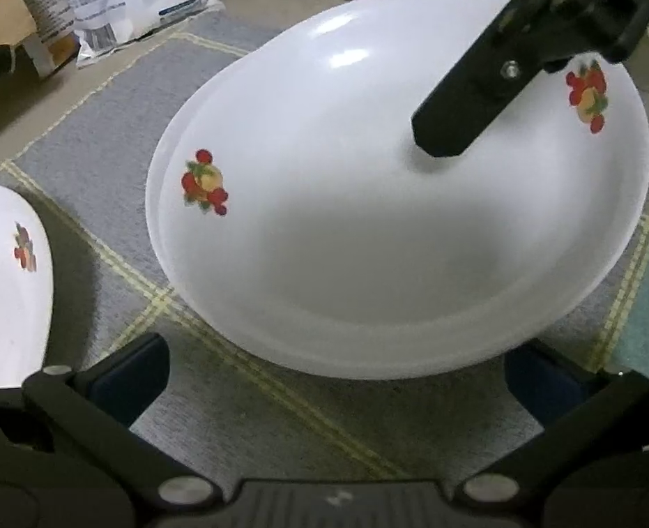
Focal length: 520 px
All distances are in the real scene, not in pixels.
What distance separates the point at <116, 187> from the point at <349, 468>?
0.173 m

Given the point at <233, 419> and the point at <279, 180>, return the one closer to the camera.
the point at <233, 419>

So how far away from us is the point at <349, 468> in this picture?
0.159 m

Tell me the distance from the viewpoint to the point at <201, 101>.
0.204 m

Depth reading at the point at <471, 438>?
0.158 m

